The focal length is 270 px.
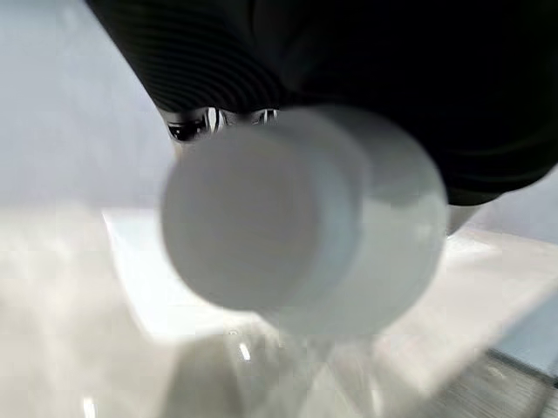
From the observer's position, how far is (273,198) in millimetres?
48

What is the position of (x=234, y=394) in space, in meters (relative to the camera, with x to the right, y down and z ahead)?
(-0.025, 0.085, 0.138)

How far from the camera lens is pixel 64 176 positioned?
1.411 ft

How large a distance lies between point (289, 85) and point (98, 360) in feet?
0.495

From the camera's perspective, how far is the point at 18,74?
1.261 feet

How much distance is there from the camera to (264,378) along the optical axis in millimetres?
153

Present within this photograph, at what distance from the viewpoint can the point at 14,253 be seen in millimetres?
249

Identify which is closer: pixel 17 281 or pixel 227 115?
pixel 227 115

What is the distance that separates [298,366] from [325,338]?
12.3cm

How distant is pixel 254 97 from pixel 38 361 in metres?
0.154

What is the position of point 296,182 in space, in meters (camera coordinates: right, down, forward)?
(0.002, -0.008, 0.048)

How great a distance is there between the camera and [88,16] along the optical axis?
415 millimetres

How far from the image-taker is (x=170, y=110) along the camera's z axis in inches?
3.57

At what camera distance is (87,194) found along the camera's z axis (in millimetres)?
449

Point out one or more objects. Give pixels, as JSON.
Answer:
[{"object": "white cap", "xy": [261, 218]}]

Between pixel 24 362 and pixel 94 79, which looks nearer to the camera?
pixel 24 362

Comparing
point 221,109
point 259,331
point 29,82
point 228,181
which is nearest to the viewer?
point 228,181

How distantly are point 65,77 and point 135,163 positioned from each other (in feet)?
0.490
